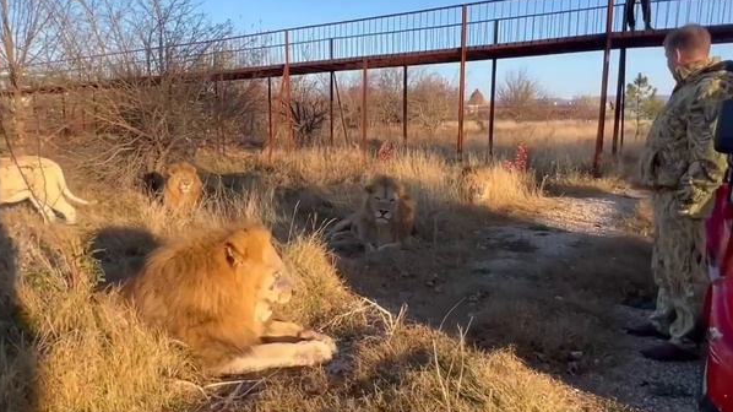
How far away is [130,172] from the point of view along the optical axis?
11.8 m

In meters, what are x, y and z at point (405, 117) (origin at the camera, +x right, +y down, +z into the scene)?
(1.04, -2.40, 16.64)

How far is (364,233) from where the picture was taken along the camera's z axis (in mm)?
8299

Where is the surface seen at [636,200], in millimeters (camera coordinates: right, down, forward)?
(4981, -102, 11394)

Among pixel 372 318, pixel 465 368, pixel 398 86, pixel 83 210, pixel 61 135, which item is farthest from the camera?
pixel 398 86

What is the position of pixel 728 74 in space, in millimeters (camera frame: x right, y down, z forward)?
(2249, -819, 3842)

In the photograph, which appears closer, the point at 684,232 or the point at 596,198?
the point at 684,232

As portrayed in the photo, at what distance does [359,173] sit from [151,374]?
995 cm

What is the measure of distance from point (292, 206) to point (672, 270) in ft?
22.8

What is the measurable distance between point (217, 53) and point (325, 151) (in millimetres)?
3933

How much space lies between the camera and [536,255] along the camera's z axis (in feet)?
24.6

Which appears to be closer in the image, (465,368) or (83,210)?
(465,368)

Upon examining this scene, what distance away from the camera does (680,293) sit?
4.28 meters

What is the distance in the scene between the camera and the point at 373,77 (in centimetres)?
3688

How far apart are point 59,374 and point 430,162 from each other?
1069cm

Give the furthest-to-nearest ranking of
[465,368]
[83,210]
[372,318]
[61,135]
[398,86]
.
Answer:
1. [398,86]
2. [61,135]
3. [83,210]
4. [372,318]
5. [465,368]

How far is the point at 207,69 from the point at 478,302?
889cm

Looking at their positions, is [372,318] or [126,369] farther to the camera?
[372,318]

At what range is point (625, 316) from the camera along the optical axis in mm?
5174

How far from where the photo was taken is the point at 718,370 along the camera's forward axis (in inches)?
98.9

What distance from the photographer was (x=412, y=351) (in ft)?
12.9

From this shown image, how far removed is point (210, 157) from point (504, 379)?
12.2 m

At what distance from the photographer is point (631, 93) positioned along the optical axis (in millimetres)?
48332
